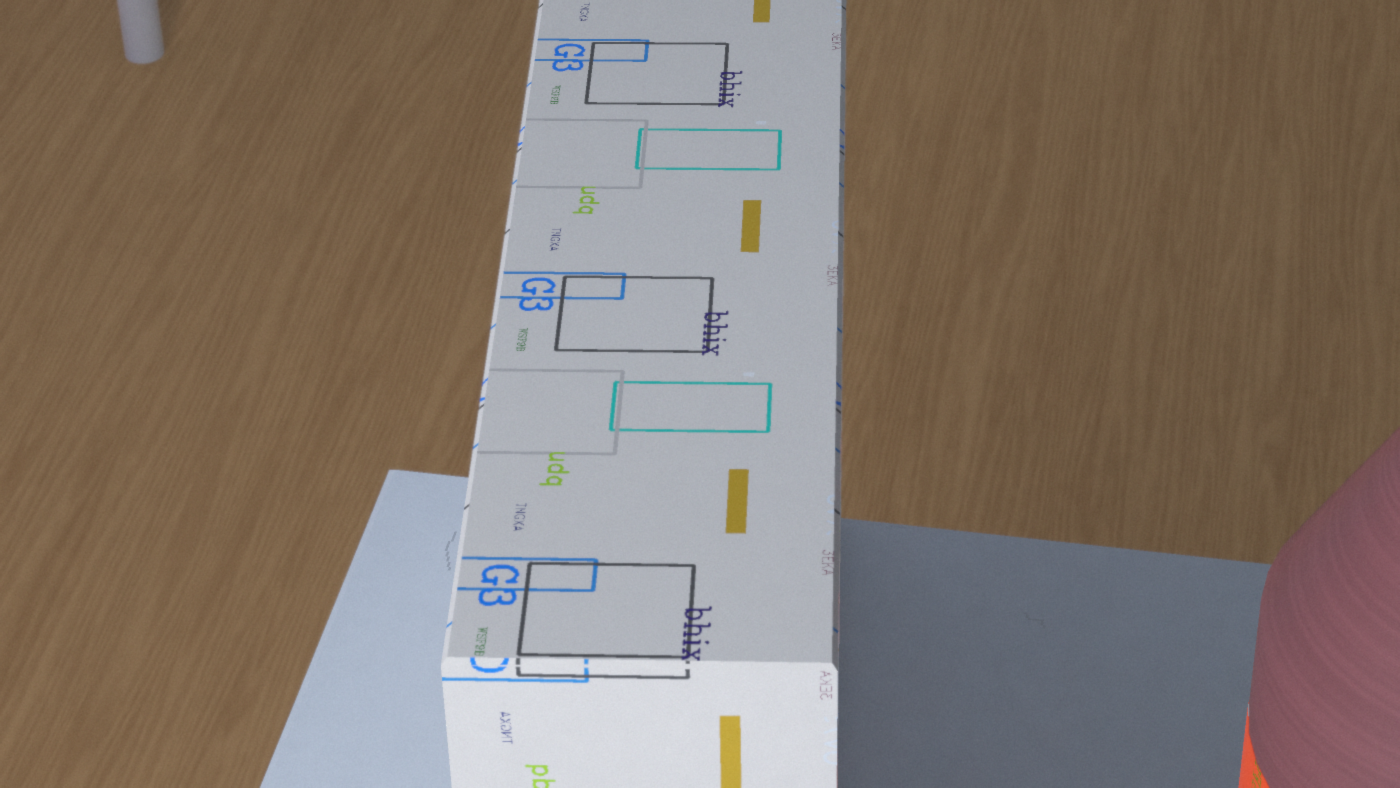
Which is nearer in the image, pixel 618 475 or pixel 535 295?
pixel 618 475

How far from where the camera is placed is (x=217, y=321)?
84.78 inches

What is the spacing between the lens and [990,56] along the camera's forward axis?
238.4 centimetres

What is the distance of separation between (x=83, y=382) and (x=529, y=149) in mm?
1605

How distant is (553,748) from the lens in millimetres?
457

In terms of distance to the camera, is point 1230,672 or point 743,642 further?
point 1230,672

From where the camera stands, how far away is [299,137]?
2318 mm

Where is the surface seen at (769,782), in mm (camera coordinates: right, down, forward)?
(10, 53, 459)

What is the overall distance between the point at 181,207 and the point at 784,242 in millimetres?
1774

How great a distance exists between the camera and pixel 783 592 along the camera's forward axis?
0.457 m

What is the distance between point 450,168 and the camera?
228.5 cm

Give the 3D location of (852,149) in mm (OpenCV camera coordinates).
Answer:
(105, -168, 2295)

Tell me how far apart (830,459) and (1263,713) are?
71 mm

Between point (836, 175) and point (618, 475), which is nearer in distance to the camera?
point (618, 475)

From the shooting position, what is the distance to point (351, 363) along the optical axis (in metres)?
2.116

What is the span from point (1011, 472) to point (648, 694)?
1583 mm

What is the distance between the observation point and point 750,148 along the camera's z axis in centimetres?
54.2

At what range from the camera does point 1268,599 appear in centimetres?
46.9

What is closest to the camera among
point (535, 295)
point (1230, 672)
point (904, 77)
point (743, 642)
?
point (743, 642)

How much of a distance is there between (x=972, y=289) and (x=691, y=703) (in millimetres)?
1728

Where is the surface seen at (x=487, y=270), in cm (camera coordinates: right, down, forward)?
(-13.9, -8.1, 219.2)

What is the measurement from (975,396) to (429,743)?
144.2 centimetres

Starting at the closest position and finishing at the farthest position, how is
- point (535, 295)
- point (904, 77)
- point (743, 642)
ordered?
point (743, 642) < point (535, 295) < point (904, 77)
